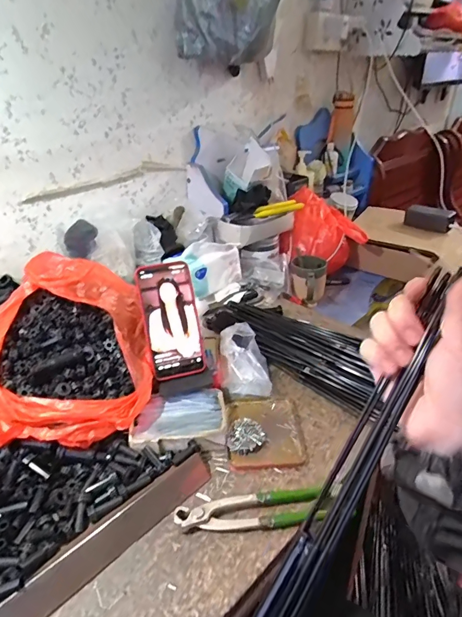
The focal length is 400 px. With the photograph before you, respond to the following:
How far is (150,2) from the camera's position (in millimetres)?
776

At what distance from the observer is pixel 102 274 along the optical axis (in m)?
0.604

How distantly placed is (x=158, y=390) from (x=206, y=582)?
0.247 meters

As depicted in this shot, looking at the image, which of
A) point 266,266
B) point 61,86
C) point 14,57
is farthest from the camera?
point 266,266

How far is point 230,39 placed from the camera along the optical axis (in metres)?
0.809

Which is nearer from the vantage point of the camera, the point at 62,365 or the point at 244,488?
the point at 244,488

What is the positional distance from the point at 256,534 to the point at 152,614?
0.128 metres

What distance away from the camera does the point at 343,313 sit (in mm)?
924

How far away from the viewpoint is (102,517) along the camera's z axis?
1.467 ft

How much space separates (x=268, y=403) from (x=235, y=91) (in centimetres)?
79.1

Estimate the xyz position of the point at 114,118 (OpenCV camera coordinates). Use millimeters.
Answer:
(-238, -388, 810)

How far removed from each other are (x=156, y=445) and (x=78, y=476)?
0.330ft

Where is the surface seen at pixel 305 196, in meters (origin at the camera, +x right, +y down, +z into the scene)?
(0.195, -0.295, 1.039)

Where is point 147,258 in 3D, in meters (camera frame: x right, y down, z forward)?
(-0.176, -0.105, 0.835)

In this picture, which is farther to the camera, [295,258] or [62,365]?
[295,258]

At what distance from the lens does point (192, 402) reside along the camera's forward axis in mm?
567

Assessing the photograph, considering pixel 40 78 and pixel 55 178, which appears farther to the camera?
pixel 55 178

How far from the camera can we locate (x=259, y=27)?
0.844m

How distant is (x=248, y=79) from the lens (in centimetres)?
102.0

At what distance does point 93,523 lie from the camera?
1.471 feet

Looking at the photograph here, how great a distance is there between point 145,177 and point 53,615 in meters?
0.799

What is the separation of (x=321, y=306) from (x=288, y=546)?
0.609 metres

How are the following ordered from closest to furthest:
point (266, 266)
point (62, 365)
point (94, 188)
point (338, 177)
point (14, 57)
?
point (62, 365), point (14, 57), point (94, 188), point (266, 266), point (338, 177)
